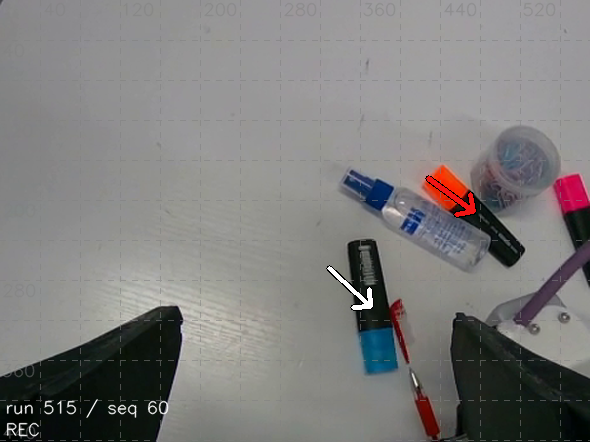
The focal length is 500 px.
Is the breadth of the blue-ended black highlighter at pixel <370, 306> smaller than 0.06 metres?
Yes

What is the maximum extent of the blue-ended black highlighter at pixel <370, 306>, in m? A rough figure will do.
0.10 metres

